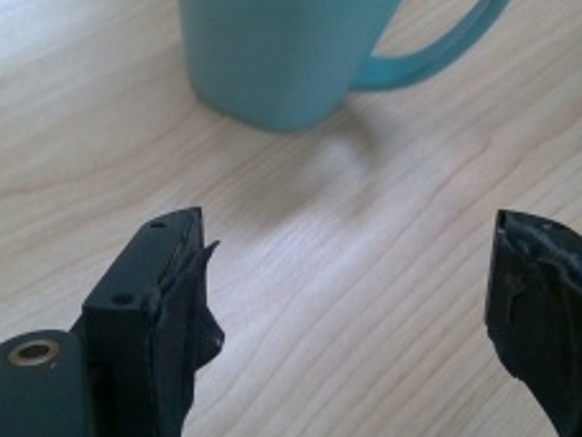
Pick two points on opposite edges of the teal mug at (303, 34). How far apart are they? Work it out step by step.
Physical size ≈ 10.9 cm
Endpoints: (182, 34), (483, 34)
Size in the image = 483 - 182 = 301 px
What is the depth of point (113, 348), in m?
0.074
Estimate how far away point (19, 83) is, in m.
0.220
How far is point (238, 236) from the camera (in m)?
0.209
